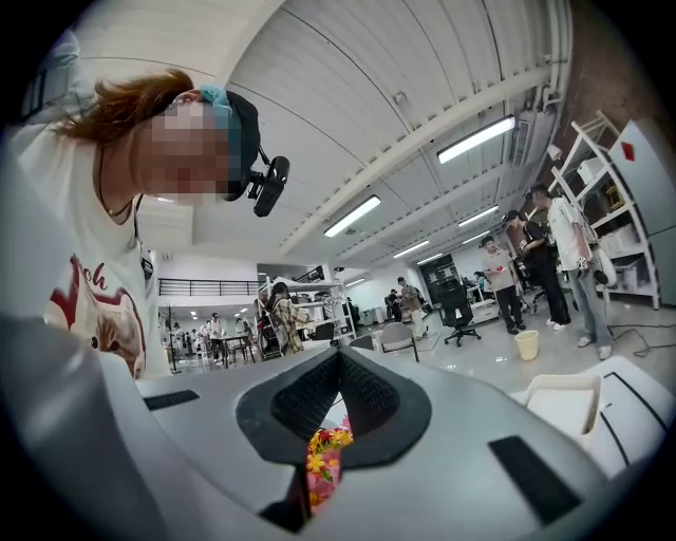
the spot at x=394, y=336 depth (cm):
207.3
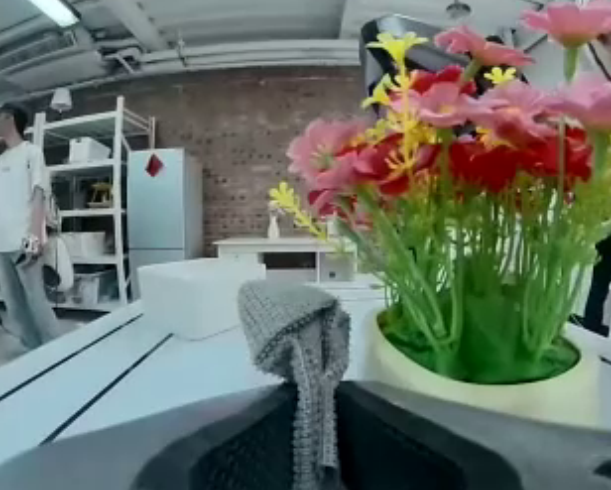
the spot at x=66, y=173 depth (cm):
260.7
